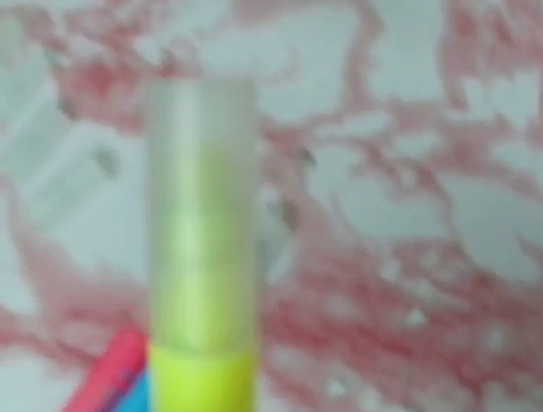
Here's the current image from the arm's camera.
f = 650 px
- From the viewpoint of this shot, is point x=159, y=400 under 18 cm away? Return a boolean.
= True
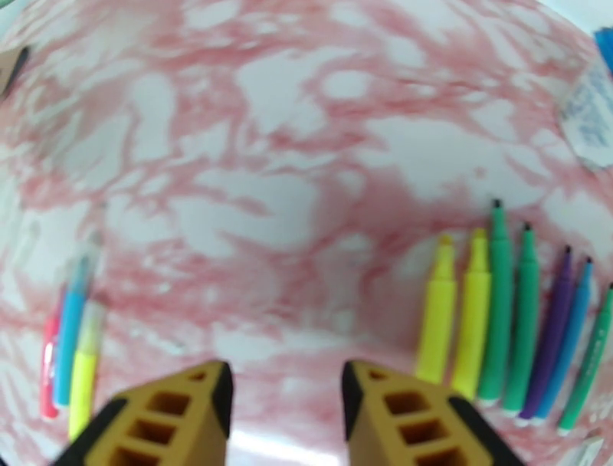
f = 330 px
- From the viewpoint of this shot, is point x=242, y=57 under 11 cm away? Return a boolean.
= False
